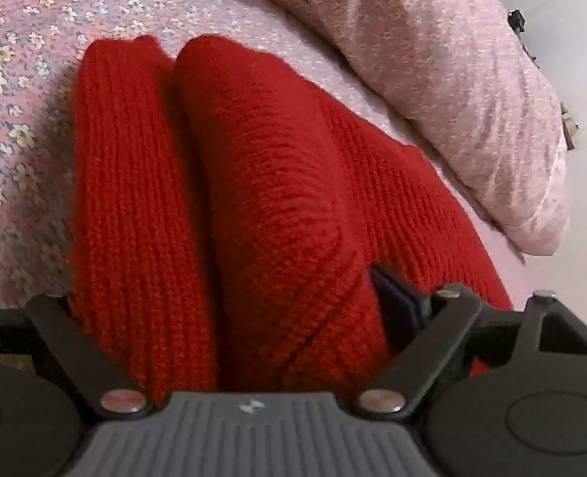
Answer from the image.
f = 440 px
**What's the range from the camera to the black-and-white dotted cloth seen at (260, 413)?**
I don't see the black-and-white dotted cloth anywhere in the frame.

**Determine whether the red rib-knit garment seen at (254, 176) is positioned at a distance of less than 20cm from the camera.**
yes

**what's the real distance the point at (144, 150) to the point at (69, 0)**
14.9cm

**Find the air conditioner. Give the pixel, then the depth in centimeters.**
I can't tell, because I don't see any air conditioner.

